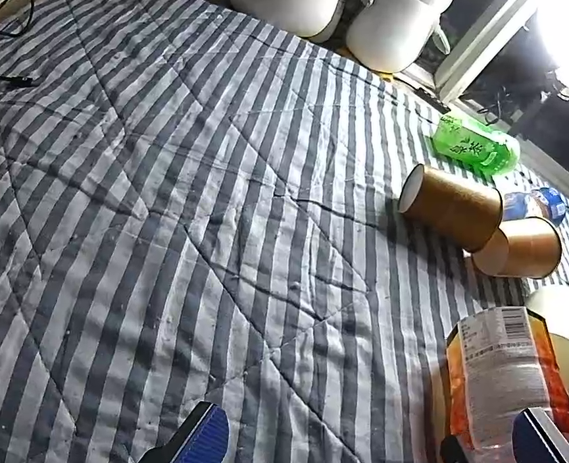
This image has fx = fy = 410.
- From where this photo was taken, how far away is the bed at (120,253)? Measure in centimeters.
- Roughly 24.9 cm
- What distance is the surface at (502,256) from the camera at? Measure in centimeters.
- Roughly 36.1 cm
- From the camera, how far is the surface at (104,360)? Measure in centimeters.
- Roughly 20.4 cm
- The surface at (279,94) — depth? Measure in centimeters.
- Roughly 45.1 cm
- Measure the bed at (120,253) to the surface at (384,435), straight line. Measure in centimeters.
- Roughly 20.7 cm
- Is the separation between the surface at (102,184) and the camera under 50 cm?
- Yep
